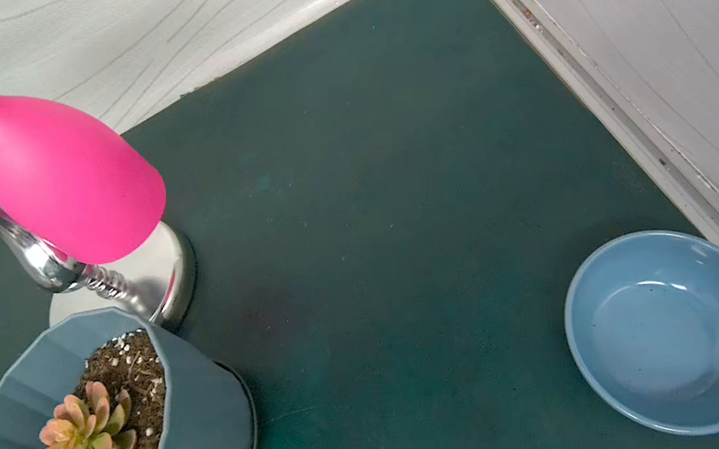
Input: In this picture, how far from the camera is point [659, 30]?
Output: Approximately 13.8 inches.
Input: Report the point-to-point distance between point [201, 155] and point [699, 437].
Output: ~19.9 inches
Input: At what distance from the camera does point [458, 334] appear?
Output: I'd say 13.7 inches.
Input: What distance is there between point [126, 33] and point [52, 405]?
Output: My estimate is 14.8 inches.
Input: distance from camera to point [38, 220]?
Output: It's 11.0 inches away.
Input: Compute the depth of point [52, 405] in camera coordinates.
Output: The depth is 12.2 inches.
